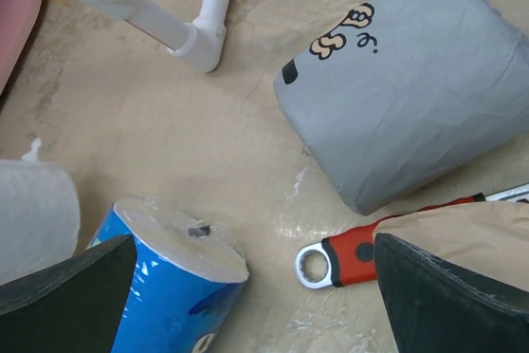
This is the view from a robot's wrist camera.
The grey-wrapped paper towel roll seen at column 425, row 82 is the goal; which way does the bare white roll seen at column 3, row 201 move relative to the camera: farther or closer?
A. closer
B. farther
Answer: A. closer
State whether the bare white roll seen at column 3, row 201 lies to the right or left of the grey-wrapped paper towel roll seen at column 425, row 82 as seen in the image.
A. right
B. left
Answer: B. left
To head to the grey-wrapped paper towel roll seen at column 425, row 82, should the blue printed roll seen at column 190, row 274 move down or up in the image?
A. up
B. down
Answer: A. up
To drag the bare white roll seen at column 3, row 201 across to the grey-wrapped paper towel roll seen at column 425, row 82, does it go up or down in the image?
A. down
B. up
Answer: B. up
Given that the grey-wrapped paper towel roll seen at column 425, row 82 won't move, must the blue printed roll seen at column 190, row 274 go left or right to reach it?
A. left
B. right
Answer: B. right
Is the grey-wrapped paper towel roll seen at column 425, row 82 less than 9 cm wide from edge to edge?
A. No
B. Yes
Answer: A. No
